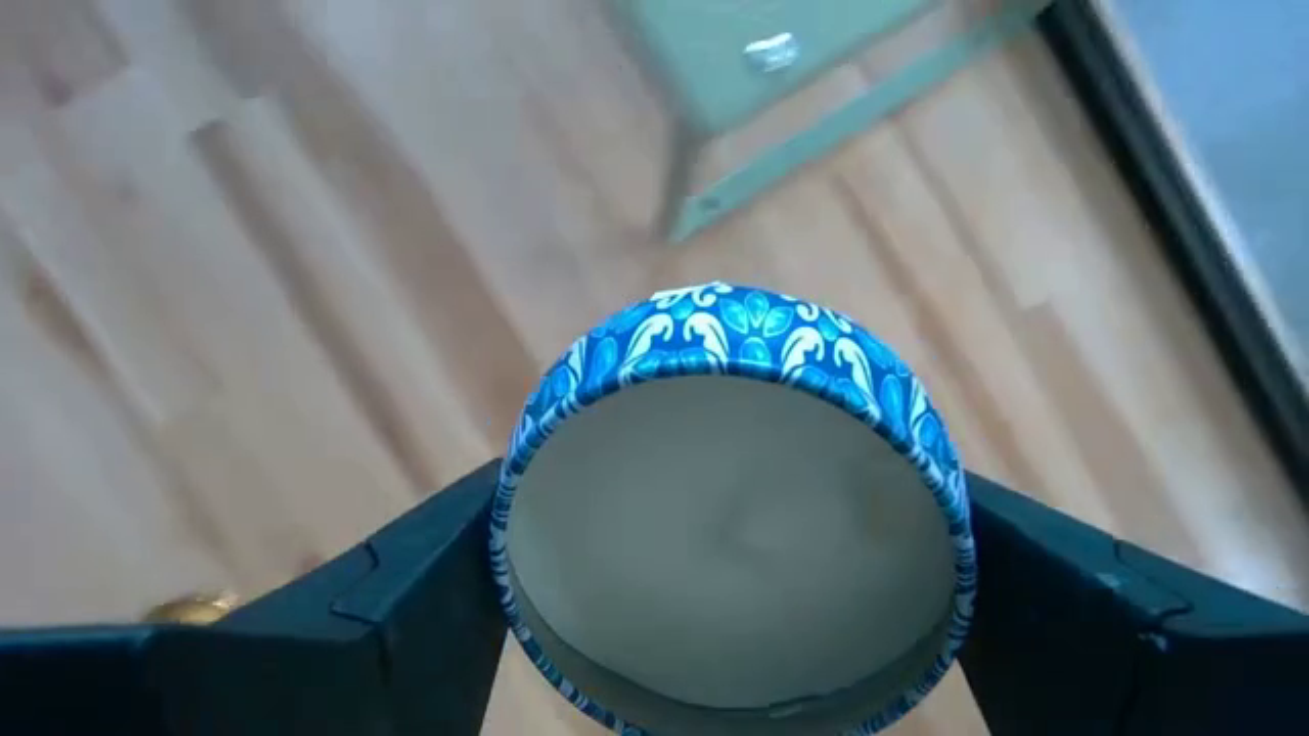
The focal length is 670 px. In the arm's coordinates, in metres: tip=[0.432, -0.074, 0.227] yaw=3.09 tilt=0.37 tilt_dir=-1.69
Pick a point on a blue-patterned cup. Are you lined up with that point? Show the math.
Blue-patterned cup: at (733, 561)
Going straight down, the gripper lands at: (731, 482)
Offset right in the image ~ -0.002 m
Offset up in the image ~ -0.009 m
Image right, in the arm's axes = (cos(yaw), sin(yaw)) = (cos(3.09), sin(3.09)) = (-0.999, 0.052)
Image up, in the arm's axes = (-sin(yaw), cos(yaw)) = (-0.052, -0.999)
Move = offset right * image right + offset up * image up = -0.002 * (-0.999, 0.052) + (-0.009) * (-0.052, -0.999) = (0.002, 0.009) m
Goal = tip + move = (0.432, -0.074) + (0.002, 0.009) = (0.434, -0.065) m
Length of the move = sqrt(0.002**2 + 0.009**2) = 0.009 m
Lined up (within 0.02 m)? 0.009 < 0.02, so yes
